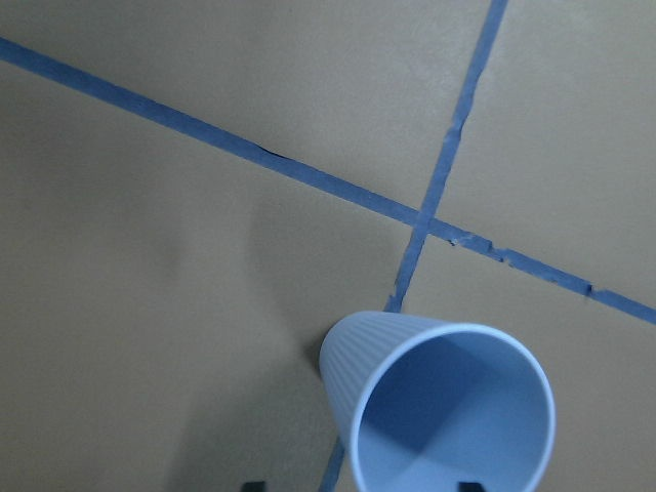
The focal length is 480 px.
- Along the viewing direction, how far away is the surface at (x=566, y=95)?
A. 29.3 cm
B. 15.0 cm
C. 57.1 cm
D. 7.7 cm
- A
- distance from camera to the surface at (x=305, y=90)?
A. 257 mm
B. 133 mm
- A
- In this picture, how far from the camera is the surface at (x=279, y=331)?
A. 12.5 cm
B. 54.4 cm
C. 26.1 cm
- C
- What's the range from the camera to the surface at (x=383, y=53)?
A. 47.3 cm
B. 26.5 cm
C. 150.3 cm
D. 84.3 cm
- B
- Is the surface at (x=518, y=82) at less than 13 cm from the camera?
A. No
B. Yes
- A
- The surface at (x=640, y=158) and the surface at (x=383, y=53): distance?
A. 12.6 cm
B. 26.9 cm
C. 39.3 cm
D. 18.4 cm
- D
